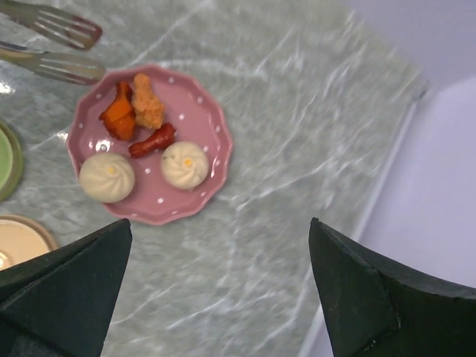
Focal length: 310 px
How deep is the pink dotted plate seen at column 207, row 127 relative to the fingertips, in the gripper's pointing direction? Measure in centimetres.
24.8 centimetres
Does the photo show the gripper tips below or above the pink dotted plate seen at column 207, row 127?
below
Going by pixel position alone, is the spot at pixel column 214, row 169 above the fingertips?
yes
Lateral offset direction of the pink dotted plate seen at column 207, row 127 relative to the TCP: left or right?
left
